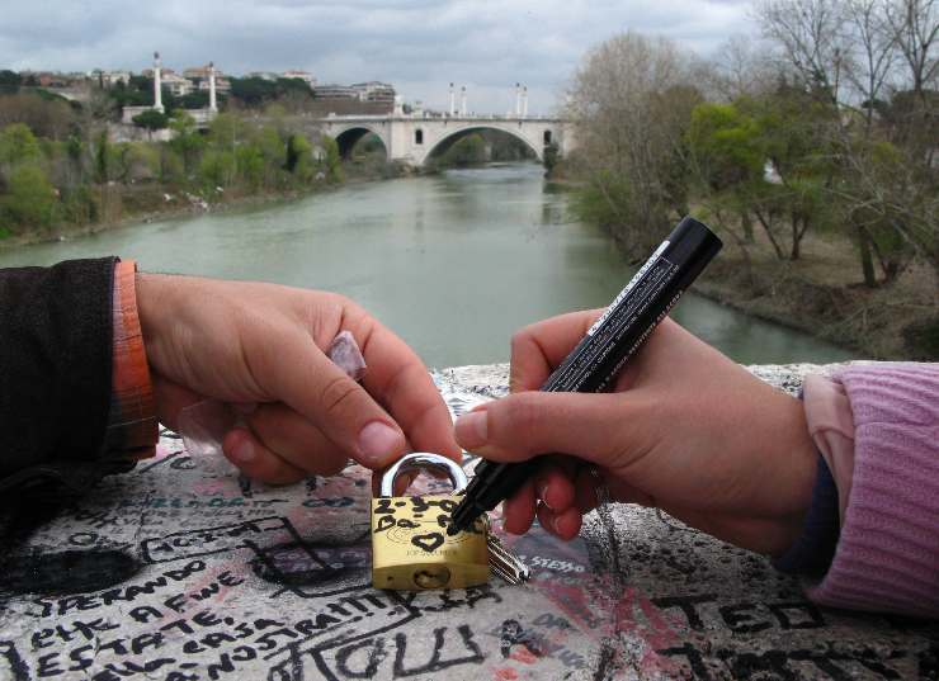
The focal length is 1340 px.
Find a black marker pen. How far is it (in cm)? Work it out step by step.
Pixel: (603, 349)
Opposite edges: (456, 529), (704, 227)
Span in pixels = √((704 − 456)² + (529 − 227)²) = 391 px
True span ≈ 13.2 cm
Depth = focal length × true span ÷ span in pixels = 1340 × 13.2 ÷ 391 = 45.2 cm
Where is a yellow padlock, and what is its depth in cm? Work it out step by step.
Pixel: (425, 534)
Opposite edges: (401, 458), (442, 587)
Span in pixels = √((442 − 401)² + (587 − 458)²) = 135 px
True span ≈ 4.7 cm
Depth = focal length × true span ÷ span in pixels = 1340 × 4.7 ÷ 135 = 46.7 cm
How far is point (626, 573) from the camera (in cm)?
49.0
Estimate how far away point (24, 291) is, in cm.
51.0
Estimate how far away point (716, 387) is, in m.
0.440
